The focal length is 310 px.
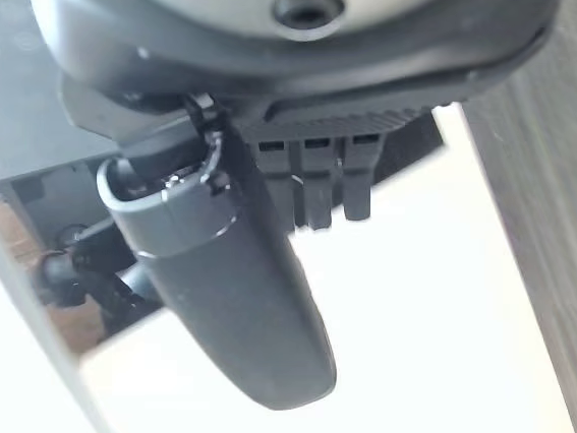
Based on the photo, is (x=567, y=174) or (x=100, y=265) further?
(x=567, y=174)

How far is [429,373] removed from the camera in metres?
0.458

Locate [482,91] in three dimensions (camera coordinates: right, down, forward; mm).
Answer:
(39, -25, 65)

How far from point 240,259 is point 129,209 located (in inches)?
0.95

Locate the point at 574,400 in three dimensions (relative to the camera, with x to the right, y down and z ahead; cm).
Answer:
(61.9, 40.1, 68.6)

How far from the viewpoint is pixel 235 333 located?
0.075 meters

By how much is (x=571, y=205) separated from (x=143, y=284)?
2.268 feet

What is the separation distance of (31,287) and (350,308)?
1.052 feet

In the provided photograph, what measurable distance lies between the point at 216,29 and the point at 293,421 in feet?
1.172

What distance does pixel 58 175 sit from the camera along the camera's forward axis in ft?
0.703

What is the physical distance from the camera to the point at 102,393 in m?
0.223

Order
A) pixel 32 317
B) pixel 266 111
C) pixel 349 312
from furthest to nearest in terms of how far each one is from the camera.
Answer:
pixel 349 312
pixel 32 317
pixel 266 111

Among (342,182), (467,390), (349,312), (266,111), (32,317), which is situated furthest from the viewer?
(467,390)

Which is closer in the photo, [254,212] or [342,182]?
[254,212]

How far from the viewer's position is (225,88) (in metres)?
0.053

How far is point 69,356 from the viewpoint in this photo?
0.213 metres

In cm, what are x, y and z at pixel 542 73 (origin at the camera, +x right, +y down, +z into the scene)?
(41.3, -23.3, 52.1)

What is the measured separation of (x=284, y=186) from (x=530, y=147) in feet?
2.063

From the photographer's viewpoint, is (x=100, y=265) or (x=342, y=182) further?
(x=100, y=265)

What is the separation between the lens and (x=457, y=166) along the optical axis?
0.599 meters

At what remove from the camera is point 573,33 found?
18.75 inches

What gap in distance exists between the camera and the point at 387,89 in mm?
56
